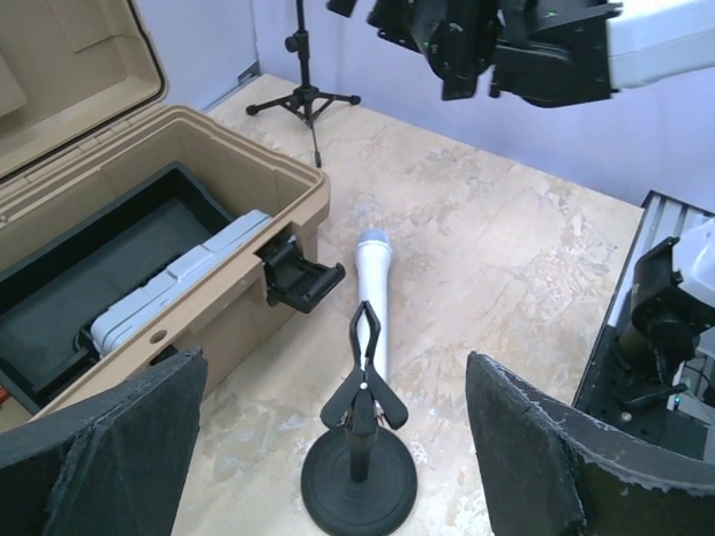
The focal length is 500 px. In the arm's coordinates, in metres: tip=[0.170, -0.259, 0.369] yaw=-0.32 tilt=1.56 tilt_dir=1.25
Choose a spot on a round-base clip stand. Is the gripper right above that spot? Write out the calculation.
Round-base clip stand: pixel (360, 469)
Where the gripper would land: below the picture
Error right in the picture ≈ 0.004 m
Error up in the picture ≈ 0.081 m
Picture right, in the arm's axes = (cos(yaw), sin(yaw)) = (cos(-0.32), sin(-0.32)) = (0.949, -0.315)
Picture up, in the arm's axes = (-sin(yaw), cos(yaw)) = (0.315, 0.949)
Move = error right * picture right + error up * picture up = 0.004 * (0.949, -0.315) + 0.081 * (0.315, 0.949) = (0.029, 0.076) m
Goal = tip + move = (0.170, -0.259) + (0.029, 0.076) = (0.199, -0.183) m
Length of the move = sqrt(0.029^2 + 0.076^2) = 0.081 m
Lined up (within 0.02 m)? 0.081 >= 0.02, so no
